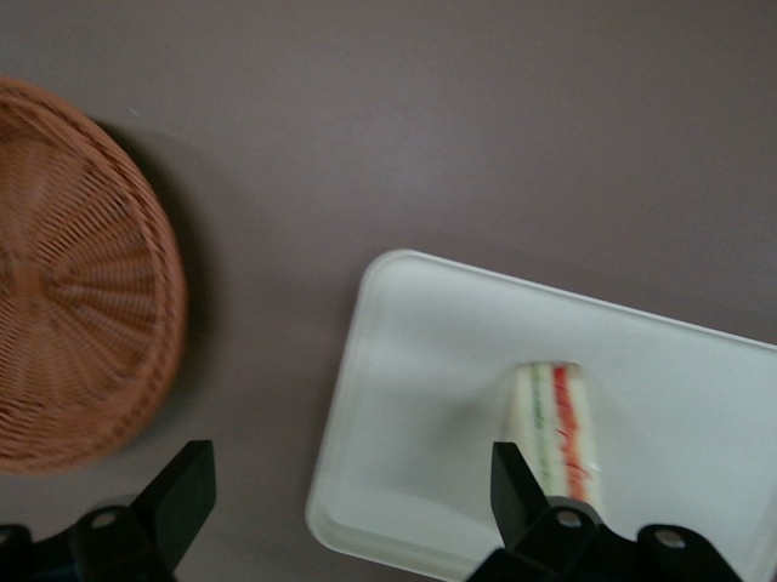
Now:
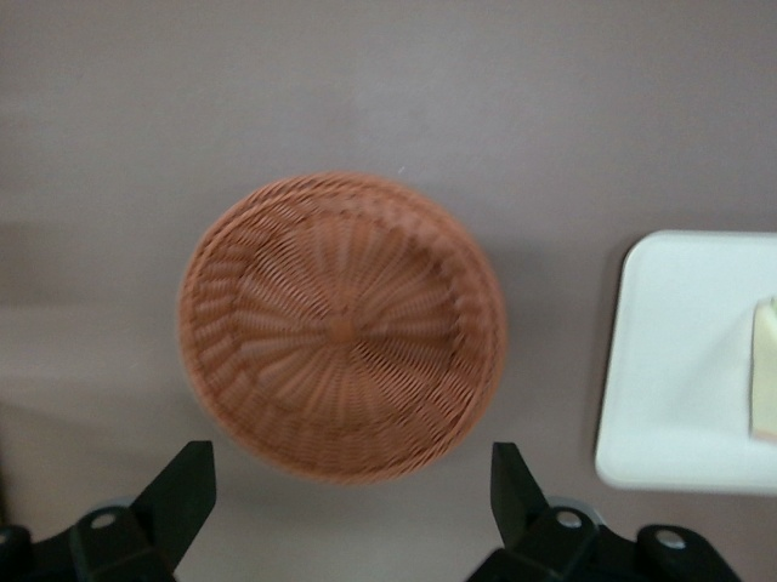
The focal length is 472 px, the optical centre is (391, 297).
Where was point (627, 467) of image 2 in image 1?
[348, 527]
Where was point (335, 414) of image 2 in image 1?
[11, 382]
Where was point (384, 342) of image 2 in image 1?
[77, 307]
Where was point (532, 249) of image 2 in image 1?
[266, 236]
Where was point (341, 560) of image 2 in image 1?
out of view
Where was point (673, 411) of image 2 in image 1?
[408, 471]
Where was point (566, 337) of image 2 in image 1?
[294, 352]
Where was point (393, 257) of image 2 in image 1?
[98, 207]
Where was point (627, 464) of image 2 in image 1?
[348, 524]
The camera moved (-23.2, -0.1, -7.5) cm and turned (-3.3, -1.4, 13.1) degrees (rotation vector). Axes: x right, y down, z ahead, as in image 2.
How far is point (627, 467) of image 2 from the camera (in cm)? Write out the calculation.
In image 1: (348, 527)
Lens distortion: small
Corrected for the turn = (348, 527) rotated by (3.3, 1.4, -13.1) degrees = (409, 497)
Shift in x = 409 - 627 = -218 px
Pixels from centre = 409 - 391 = 18 px
Depth = (focal length * move right - pixels from centre * move ahead) / shift = (472 * (-23.2) - 18 * (-7.5)) / (-218) = (-10950.4 - (-135)) / (-218) = -10815.4 / (-218) = 49.6 cm
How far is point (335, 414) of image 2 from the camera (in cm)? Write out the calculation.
In image 1: (11, 382)
Lens distortion: small
Corrected for the turn = (11, 382) rotated by (3.3, 1.4, -13.1) degrees = (59, 433)
Shift in x = 59 - 335 = -276 px
Pixels from centre = 59 - 391 = -332 px
Depth = (focal length * move right - pixels from centre * move ahead) / shift = (472 * (-23.2) - (-332) * (-7.5)) / (-276) = (-10950.4 - 2490) / (-276) = -13440.4 / (-276) = 48.7 cm
